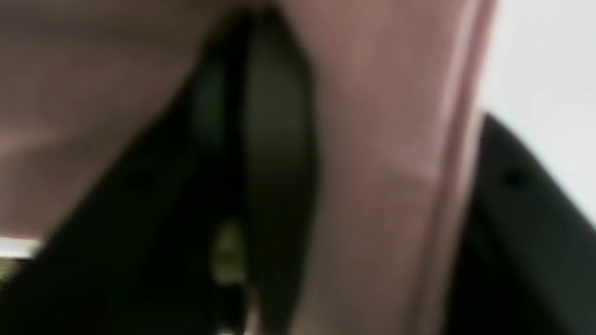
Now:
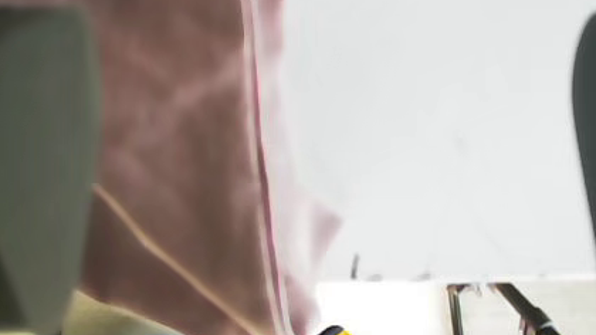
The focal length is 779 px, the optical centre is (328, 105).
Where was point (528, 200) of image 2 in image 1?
out of view
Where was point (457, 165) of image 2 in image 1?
out of view
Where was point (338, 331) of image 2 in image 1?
hidden
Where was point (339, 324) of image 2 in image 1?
hidden
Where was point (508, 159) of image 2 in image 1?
out of view
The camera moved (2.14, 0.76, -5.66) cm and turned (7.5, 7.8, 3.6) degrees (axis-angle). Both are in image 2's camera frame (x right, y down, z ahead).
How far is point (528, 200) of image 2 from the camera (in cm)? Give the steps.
Same point in image 1: out of view, so can't triangulate
Depth by eye ≈ 22.9 cm
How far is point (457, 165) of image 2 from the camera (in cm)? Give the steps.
Same point in image 1: out of view, so can't triangulate
Depth by eye ≈ 22.1 cm
